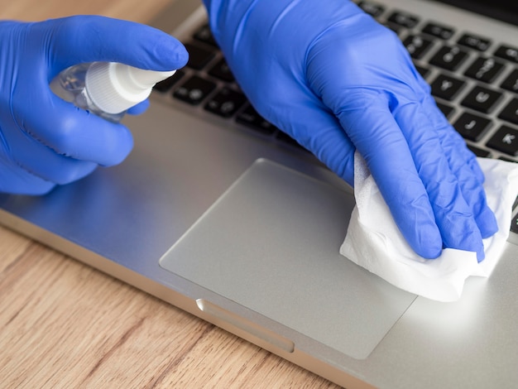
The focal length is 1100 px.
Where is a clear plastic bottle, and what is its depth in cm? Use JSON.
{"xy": [107, 87], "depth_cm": 46.2}
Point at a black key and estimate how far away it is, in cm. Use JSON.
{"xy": [225, 103], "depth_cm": 54.9}
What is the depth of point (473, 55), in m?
0.553
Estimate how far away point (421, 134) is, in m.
0.479
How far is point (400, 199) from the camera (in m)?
0.455
